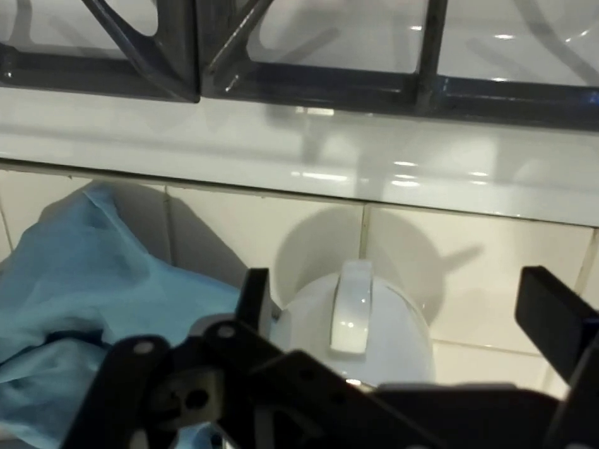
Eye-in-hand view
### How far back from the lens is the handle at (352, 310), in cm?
About 16.3 cm

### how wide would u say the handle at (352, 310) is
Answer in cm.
About 1.3 cm

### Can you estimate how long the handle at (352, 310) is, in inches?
About 1.4 in

